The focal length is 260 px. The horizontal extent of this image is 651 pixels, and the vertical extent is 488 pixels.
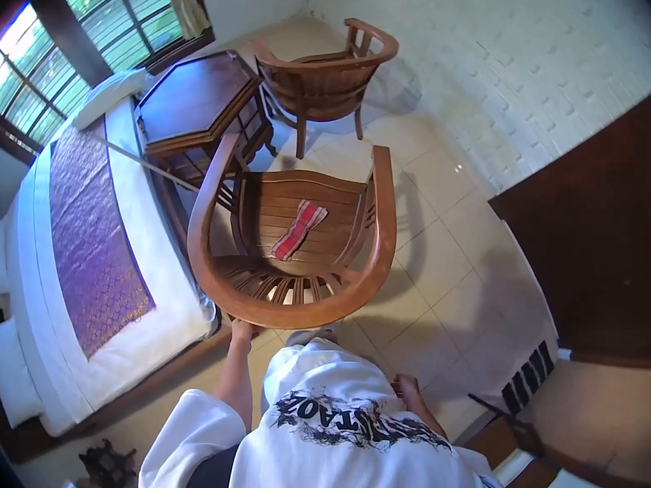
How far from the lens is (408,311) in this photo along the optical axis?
1.326 m

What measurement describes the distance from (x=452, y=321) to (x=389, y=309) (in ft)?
1.313

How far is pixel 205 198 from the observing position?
67.8 centimetres

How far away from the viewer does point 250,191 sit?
0.975 meters

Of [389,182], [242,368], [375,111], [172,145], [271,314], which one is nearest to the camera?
[242,368]

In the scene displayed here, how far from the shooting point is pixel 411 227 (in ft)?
4.603

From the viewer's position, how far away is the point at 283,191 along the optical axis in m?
1.020

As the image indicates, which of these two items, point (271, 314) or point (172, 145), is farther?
point (172, 145)

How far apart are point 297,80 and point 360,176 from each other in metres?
0.747

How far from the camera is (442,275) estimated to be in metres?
1.343

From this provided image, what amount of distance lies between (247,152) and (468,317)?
1485 millimetres

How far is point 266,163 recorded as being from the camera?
140.1cm

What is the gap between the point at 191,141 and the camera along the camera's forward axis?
0.835 meters

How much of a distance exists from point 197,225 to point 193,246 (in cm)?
6.2

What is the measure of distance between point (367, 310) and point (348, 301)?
2.607ft

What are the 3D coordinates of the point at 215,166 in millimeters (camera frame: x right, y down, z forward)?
(-348, -242, 729)

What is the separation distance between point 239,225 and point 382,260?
1.837 ft

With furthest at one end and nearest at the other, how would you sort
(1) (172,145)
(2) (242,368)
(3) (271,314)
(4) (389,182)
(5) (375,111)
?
(5) (375,111) > (1) (172,145) > (4) (389,182) > (3) (271,314) > (2) (242,368)

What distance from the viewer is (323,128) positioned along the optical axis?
152.0 centimetres

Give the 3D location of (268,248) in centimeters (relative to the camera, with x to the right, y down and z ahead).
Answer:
(-22.3, 1.9, 99.7)

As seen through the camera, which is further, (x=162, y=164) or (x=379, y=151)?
(x=162, y=164)

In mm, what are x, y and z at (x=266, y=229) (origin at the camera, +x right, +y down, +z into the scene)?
(-235, -56, 1008)

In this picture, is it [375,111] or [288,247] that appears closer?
[288,247]
